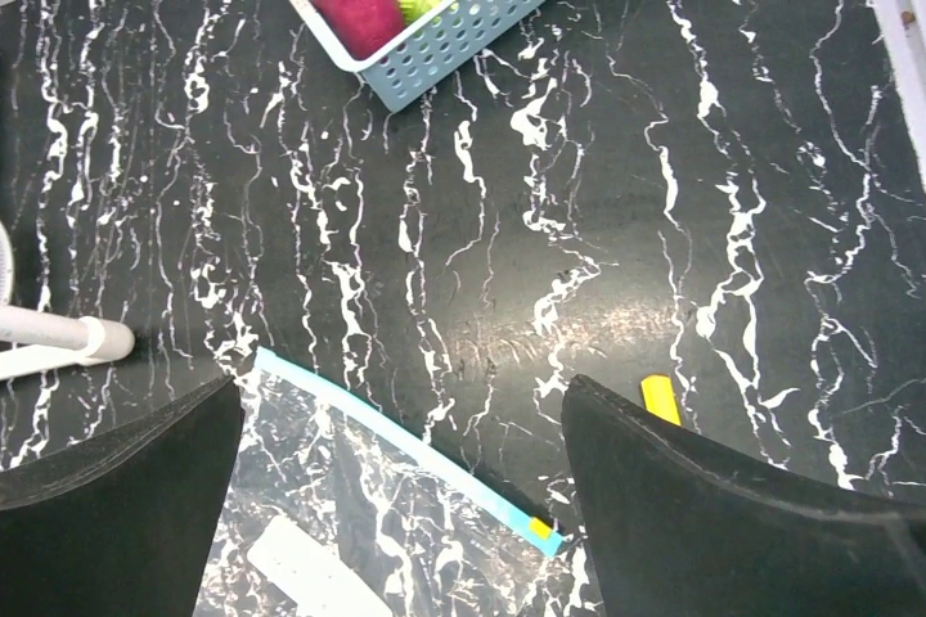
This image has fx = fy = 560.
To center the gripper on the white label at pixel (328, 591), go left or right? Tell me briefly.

Confirmed: left.

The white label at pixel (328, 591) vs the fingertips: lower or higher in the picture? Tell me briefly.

In the picture, the white label at pixel (328, 591) appears lower than the fingertips.

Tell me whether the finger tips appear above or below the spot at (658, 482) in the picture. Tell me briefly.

The finger tips appear above the spot at (658, 482) in the picture.

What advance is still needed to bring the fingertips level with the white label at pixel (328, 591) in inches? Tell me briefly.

About 1.1 inches.

